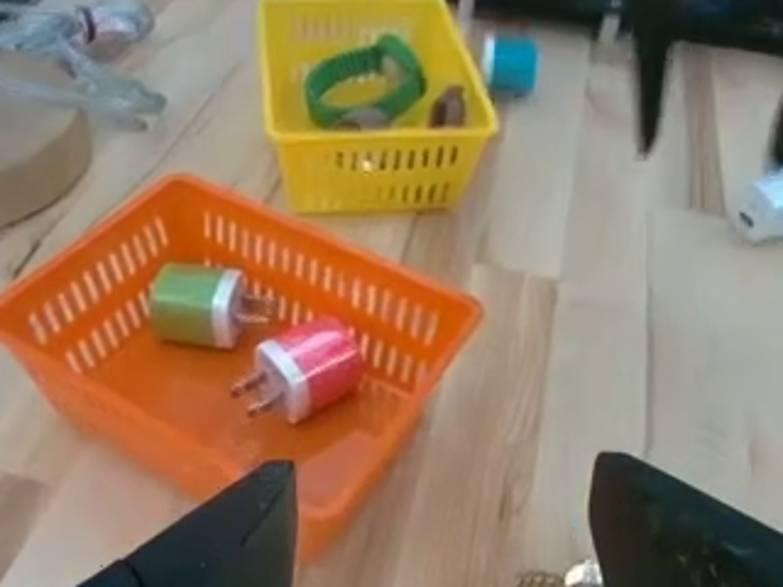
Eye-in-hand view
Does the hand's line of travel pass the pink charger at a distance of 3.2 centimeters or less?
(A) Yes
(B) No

B

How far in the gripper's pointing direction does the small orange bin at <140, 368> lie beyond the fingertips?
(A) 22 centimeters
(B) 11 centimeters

A

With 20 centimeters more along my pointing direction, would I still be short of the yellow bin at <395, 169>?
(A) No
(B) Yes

B

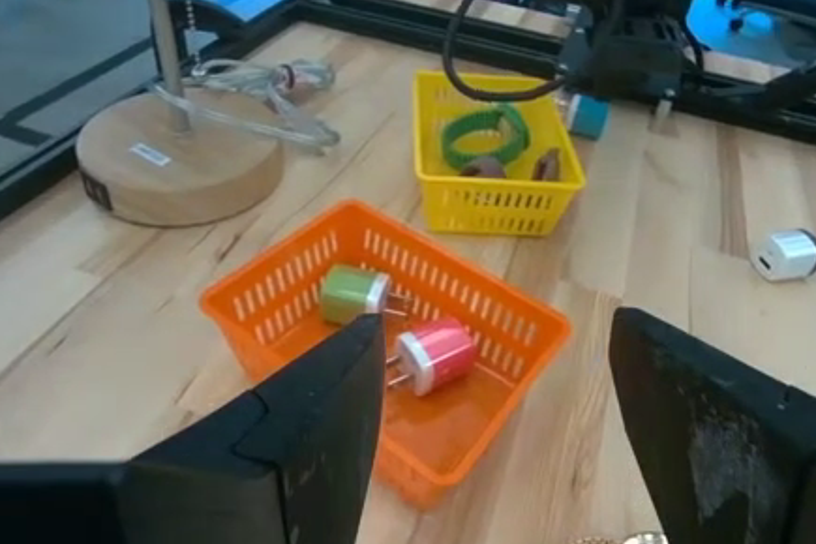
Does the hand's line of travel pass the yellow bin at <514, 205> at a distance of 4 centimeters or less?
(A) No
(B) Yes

A

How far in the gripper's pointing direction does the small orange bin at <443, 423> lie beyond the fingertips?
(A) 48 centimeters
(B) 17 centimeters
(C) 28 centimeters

B

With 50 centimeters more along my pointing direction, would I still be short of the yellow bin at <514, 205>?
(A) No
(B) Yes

A

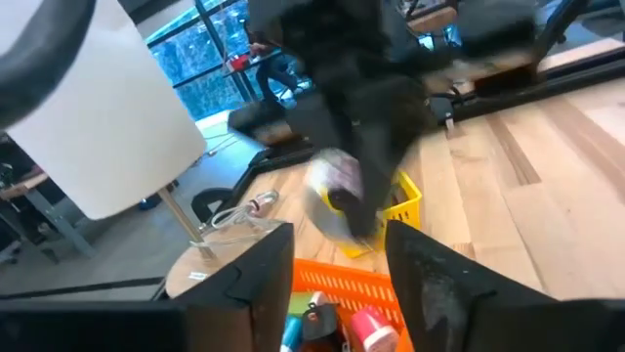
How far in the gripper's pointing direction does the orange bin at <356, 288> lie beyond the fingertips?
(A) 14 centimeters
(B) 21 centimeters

A

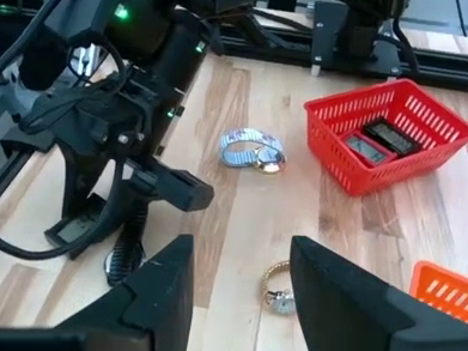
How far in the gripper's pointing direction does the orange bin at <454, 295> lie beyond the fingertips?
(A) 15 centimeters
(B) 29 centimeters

A

